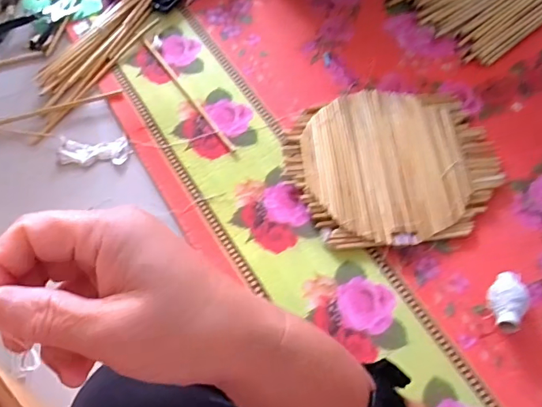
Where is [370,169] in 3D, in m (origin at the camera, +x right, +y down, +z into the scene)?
(0.189, -0.066, 0.849)

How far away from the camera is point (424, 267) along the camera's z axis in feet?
2.584

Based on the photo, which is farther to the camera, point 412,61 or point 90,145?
point 412,61

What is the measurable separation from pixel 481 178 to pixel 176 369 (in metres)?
0.787

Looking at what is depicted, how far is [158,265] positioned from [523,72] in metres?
1.047

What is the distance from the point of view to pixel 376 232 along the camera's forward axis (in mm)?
796

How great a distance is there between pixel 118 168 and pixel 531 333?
793 millimetres

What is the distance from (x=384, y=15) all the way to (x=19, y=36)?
0.851 meters

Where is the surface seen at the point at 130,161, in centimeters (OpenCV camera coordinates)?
(-27.6, -8.2, 86.5)

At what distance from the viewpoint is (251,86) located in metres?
0.972

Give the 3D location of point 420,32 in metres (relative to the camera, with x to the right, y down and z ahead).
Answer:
(0.351, -0.403, 1.040)

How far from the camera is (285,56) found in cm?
100.2

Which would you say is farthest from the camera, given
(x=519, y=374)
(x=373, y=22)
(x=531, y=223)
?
(x=373, y=22)

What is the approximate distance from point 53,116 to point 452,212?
2.672 ft

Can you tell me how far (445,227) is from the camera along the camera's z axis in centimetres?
80.7

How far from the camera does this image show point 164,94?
0.938 meters

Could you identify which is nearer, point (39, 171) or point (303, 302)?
point (303, 302)

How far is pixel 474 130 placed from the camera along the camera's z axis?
2.922 ft

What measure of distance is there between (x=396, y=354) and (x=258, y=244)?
287mm

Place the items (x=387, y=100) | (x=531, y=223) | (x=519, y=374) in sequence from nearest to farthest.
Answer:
(x=519, y=374) → (x=531, y=223) → (x=387, y=100)

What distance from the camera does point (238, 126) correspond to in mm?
910

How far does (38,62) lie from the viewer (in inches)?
37.73
